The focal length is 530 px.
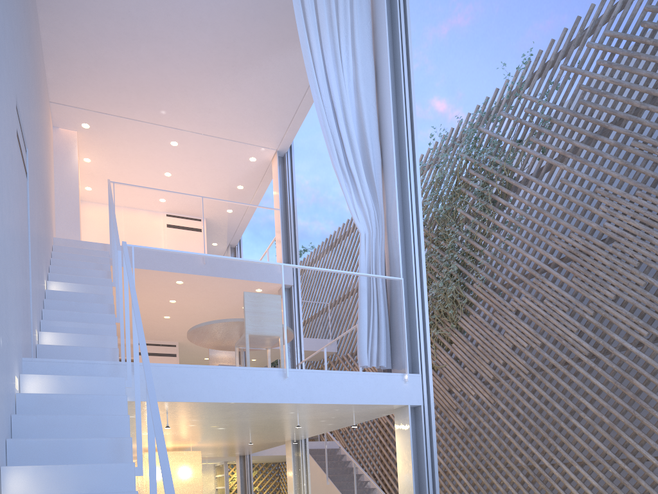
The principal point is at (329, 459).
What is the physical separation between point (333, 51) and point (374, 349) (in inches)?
64.0

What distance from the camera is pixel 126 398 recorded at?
78.3 inches

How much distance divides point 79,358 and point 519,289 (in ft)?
11.1

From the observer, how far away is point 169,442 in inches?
163

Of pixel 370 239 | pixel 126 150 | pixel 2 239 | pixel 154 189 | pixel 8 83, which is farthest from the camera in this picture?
pixel 126 150

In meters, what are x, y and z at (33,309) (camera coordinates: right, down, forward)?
(-1.37, -0.70, 2.45)

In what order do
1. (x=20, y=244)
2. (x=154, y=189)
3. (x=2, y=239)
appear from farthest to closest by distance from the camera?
(x=154, y=189) → (x=20, y=244) → (x=2, y=239)

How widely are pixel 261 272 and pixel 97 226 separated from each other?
79.8 inches

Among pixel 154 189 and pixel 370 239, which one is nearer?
pixel 370 239

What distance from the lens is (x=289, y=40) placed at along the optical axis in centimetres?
344

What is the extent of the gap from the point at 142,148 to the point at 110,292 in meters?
1.95

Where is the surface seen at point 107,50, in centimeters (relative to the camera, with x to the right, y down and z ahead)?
(-144, -266, 344)

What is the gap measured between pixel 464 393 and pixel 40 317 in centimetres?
355

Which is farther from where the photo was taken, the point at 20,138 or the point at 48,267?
the point at 48,267

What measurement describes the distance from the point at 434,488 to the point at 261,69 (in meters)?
3.16

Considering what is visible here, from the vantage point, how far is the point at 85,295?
3132 millimetres

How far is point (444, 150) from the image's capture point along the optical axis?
4.94 m

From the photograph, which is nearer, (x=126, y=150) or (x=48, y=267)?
(x=48, y=267)

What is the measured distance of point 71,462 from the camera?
5.57 ft

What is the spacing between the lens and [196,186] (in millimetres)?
5040

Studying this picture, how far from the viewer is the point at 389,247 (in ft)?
9.40

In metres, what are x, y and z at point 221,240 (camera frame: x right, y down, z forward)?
(-1.25, -2.55, 6.14)

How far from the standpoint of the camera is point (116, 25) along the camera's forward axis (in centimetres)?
326
